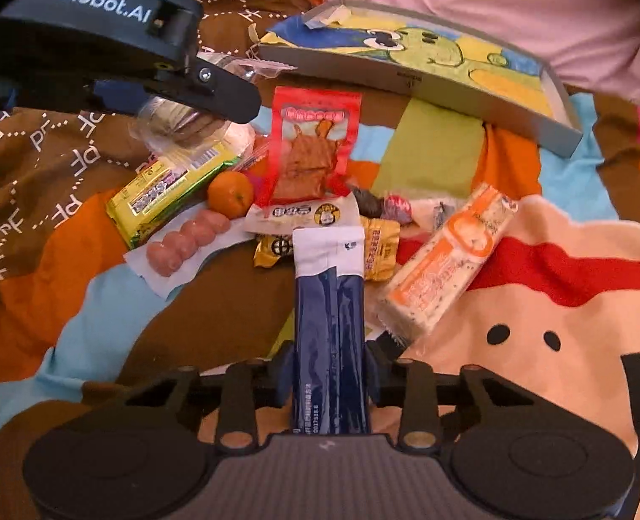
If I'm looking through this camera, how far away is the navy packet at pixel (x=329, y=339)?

I'd estimate 12.8 cm.

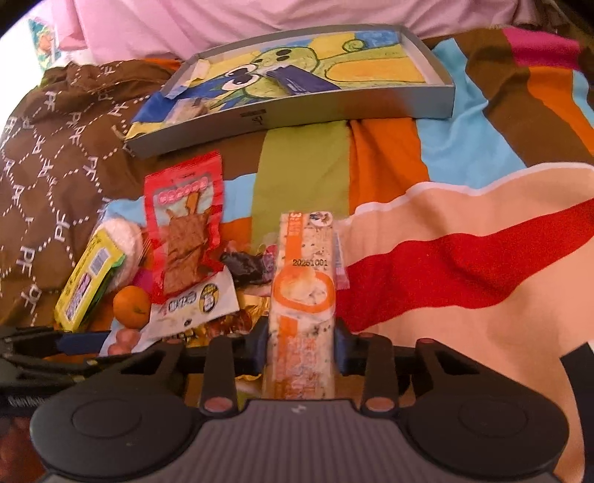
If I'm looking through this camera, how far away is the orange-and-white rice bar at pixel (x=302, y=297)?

I'd estimate 12.8 cm.

